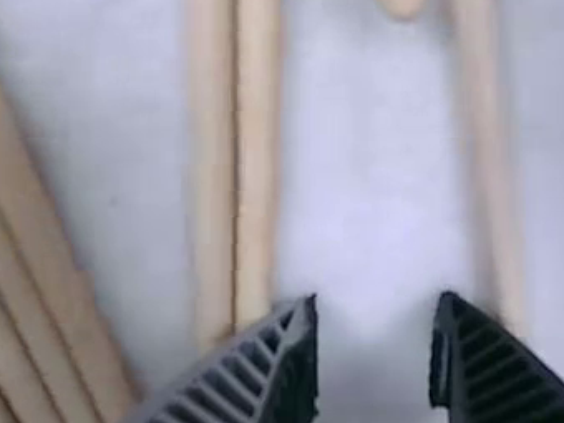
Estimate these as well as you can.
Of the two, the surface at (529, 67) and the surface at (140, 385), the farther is the surface at (140, 385).
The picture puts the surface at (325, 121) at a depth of 0.109 metres.
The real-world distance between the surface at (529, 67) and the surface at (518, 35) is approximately 0.005 metres.
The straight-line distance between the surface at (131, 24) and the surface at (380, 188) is 0.043 metres.
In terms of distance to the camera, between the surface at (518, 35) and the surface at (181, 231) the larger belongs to the surface at (181, 231).
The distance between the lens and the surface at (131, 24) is 0.102 metres.
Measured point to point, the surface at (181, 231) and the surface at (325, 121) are 0.030 metres apart.
